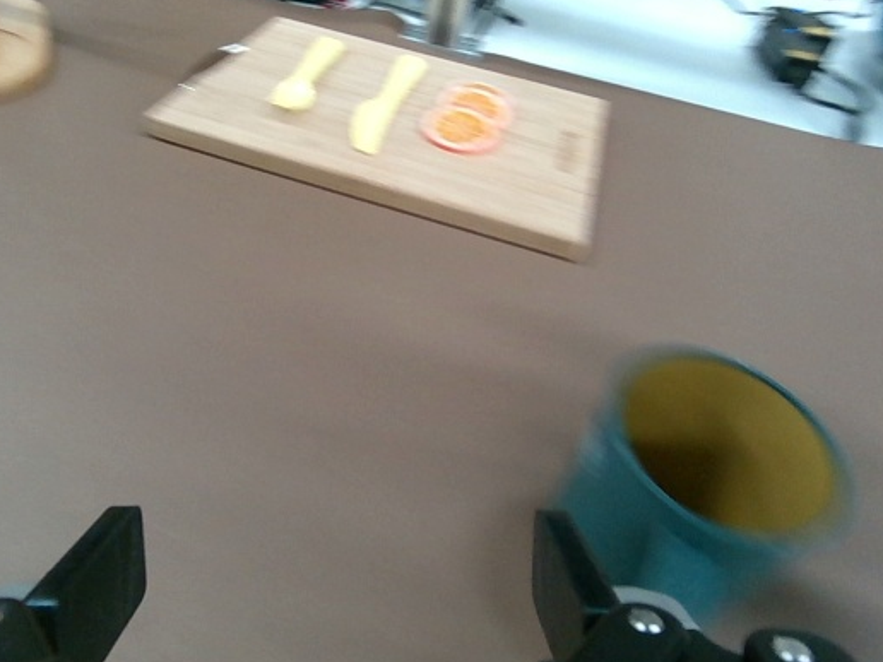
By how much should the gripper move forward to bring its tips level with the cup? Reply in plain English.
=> Roughly 8.8 cm ahead of the tips.
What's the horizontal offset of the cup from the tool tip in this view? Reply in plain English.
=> 14.7 cm right, more or less.
